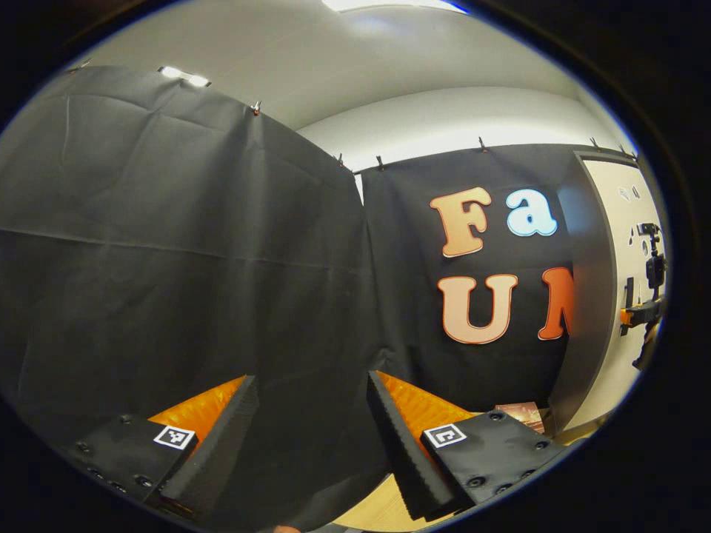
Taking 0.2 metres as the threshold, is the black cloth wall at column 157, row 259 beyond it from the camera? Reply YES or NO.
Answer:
YES
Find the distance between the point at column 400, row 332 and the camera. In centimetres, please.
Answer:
About 104.2 centimetres
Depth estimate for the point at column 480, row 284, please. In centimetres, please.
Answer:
About 89.4 centimetres
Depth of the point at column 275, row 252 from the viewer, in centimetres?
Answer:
About 60.9 centimetres
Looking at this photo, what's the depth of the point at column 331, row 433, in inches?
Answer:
About 26.8 inches
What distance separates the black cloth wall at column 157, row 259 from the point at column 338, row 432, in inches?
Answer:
About 36.0 inches
